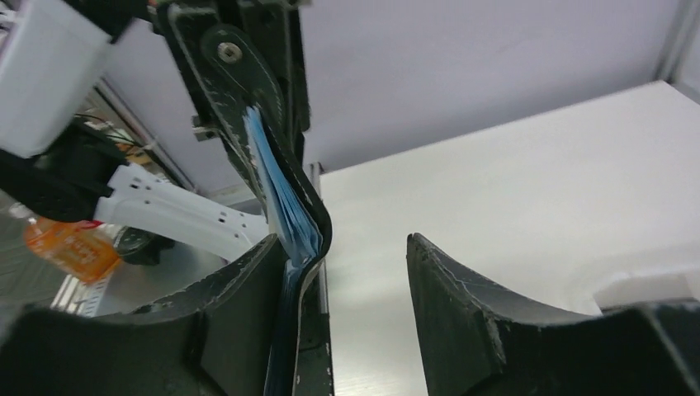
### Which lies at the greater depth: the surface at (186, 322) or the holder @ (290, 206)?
holder @ (290, 206)

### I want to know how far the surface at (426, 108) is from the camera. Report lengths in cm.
71.9

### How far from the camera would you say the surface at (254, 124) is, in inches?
5.5

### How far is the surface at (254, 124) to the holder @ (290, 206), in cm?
3.6

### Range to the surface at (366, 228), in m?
0.639

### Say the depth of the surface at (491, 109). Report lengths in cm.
73.2

